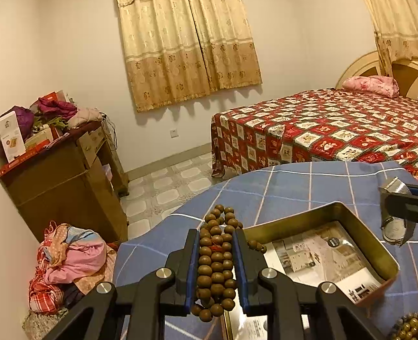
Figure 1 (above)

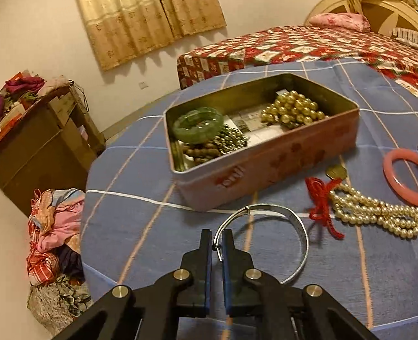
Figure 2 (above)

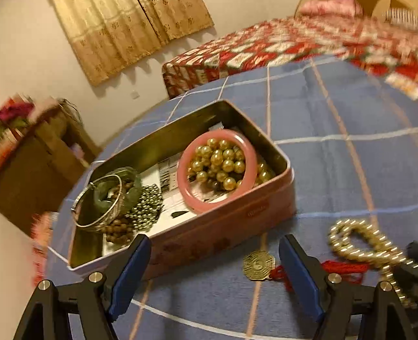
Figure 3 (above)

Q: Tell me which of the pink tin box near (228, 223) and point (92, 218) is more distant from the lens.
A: point (92, 218)
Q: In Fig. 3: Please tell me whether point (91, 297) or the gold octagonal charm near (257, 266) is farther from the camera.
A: the gold octagonal charm near (257, 266)
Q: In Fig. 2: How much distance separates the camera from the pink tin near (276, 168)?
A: 0.16 m
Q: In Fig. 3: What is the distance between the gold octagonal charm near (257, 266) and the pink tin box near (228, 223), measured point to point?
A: 0.04 m
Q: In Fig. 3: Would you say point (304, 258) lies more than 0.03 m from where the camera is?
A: yes
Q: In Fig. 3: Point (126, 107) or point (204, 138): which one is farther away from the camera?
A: point (126, 107)
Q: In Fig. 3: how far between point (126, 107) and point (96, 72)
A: 0.56 m
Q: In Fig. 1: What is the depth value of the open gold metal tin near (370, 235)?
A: 0.17 m
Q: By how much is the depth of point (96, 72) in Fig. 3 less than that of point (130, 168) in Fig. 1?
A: 0.56 m
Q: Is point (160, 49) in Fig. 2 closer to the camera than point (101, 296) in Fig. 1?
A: no
